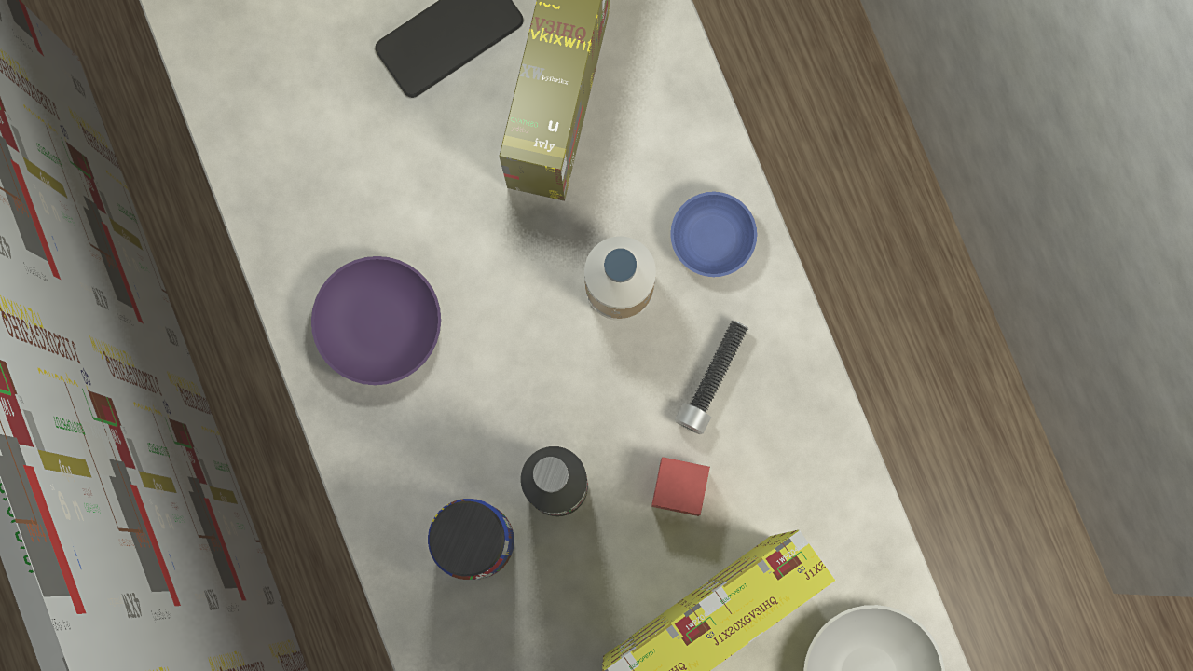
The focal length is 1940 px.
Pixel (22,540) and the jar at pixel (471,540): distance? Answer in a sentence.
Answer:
I get 0.42 m.
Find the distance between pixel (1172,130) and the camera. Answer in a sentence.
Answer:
That's 1.72 m.
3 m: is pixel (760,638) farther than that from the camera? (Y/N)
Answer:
N.
